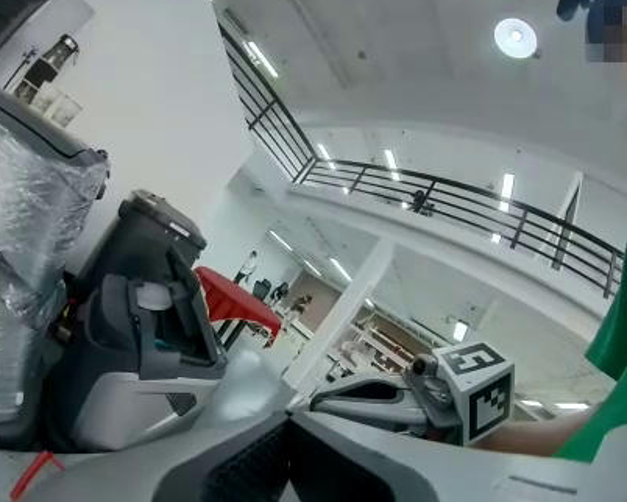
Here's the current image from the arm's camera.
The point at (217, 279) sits 80.6 in from the camera.
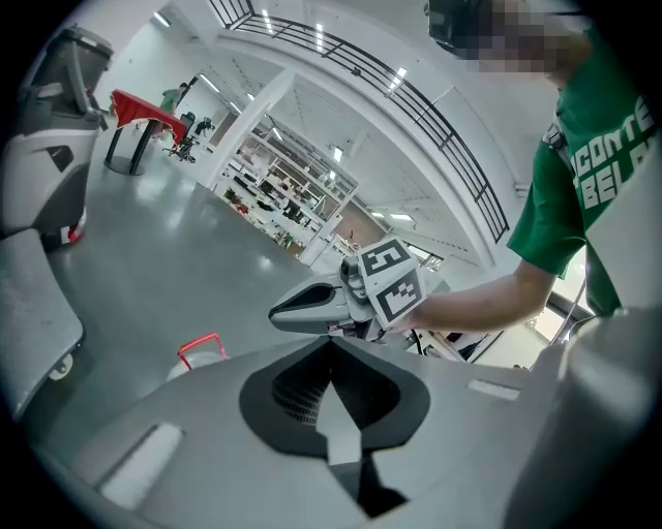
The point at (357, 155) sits 141.4 in from the camera.
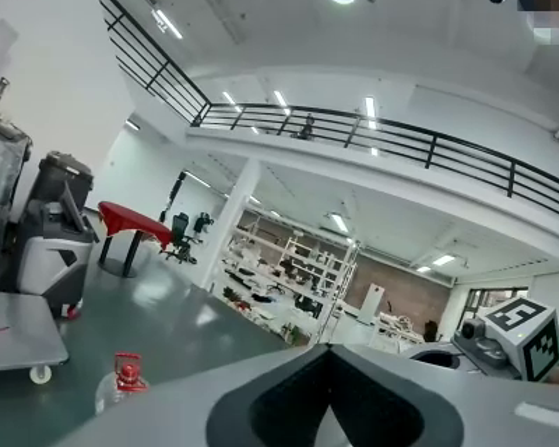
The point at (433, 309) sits 212.0 in from the camera.
